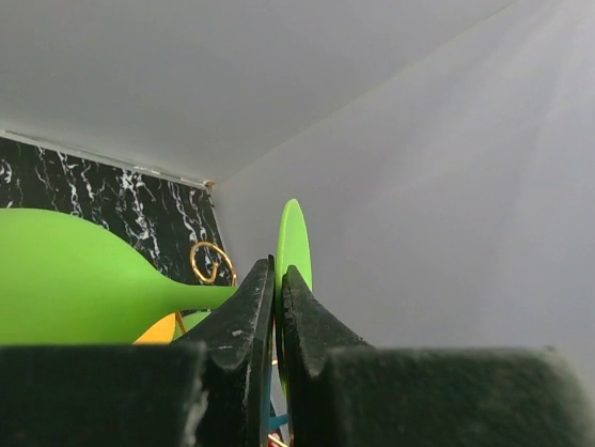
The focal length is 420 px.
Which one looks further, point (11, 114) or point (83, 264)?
point (11, 114)

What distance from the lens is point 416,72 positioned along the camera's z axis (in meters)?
0.88

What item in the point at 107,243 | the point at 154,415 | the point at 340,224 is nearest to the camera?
the point at 154,415

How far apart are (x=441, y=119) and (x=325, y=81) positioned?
0.25 m

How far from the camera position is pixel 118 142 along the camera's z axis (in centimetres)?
80.6

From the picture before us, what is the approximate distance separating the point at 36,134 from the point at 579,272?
3.034 ft

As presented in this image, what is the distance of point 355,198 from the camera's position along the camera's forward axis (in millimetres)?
907

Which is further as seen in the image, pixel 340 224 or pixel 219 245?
pixel 219 245

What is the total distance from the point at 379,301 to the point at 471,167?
0.31 meters

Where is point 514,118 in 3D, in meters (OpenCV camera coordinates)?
(0.393, -0.191, 0.763)

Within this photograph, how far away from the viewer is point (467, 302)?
76.5cm

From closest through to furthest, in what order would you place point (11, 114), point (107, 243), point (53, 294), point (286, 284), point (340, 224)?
point (286, 284) → point (53, 294) → point (107, 243) → point (11, 114) → point (340, 224)

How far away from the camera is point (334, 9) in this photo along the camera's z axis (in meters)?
0.69

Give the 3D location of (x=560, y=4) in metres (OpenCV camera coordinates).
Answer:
(0.473, -0.393, 0.754)

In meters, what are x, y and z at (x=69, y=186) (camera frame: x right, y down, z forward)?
(-0.392, -0.063, 0.704)

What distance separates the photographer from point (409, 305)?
81.8 centimetres

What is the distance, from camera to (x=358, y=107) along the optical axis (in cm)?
93.9

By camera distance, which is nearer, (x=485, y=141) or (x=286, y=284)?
(x=286, y=284)

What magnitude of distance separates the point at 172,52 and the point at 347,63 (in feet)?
1.15

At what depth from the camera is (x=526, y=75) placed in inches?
30.09

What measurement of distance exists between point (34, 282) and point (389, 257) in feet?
2.49

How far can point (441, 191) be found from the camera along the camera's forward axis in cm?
81.3

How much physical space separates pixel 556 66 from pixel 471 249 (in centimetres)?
35.4
